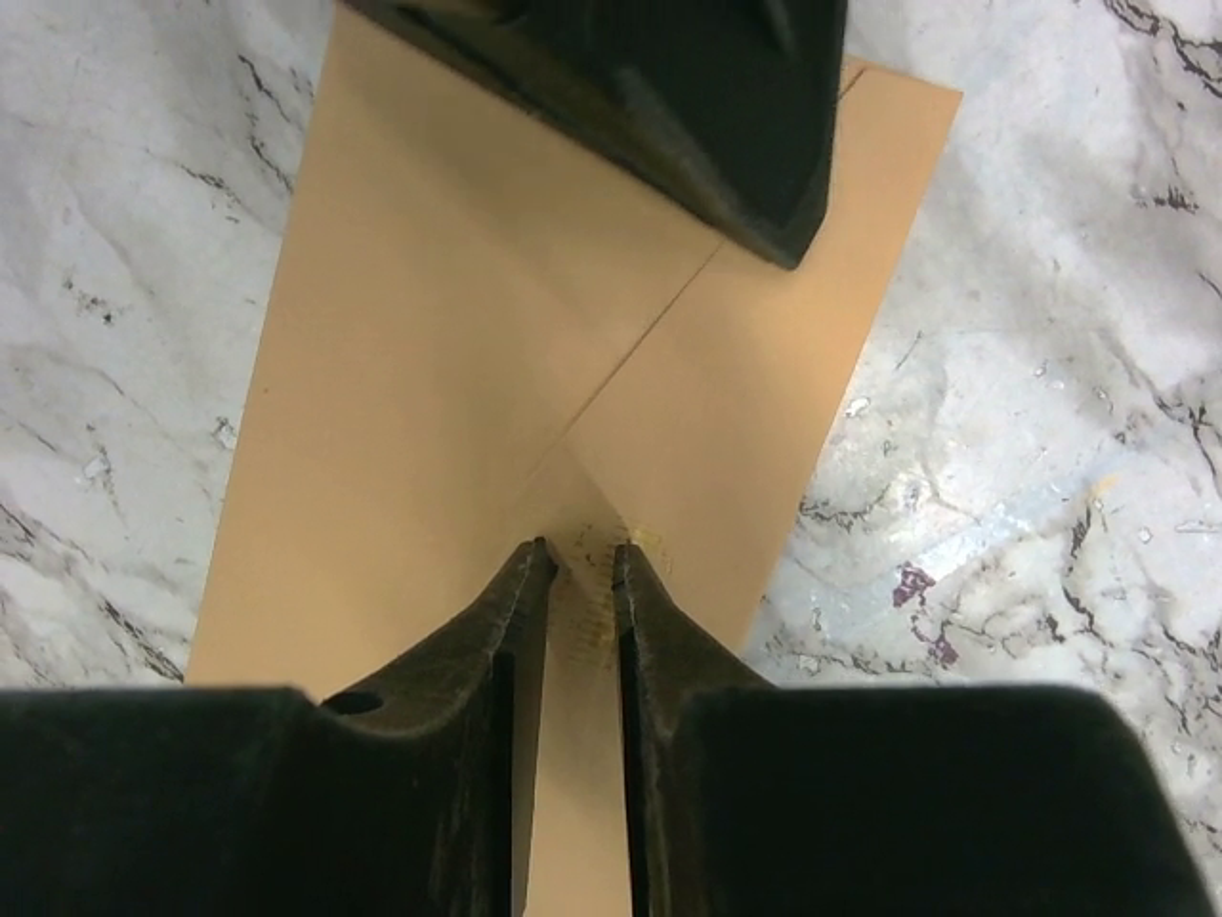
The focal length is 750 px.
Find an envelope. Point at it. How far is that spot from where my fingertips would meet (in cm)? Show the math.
Where the fingertips would meet: at (587, 562), depth ≈ 14.9 cm
Envelope: at (510, 348), depth ≈ 14.3 cm
Ahead = object depth - fingertip depth = 14.3 - 14.9 = -0.6 cm
Right of the fingertips ≈ -1.4 cm
Down from the fingertips ≈ -4.1 cm
Total distance = sqrt(ahead^2 + right^2 + down^2) = sqrt((-0.6)^2 + (-1.4)^2 + (-4.1)^2) = 4.4 cm
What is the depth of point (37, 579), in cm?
16.0
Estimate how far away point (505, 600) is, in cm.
11.1
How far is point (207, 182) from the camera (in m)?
0.141
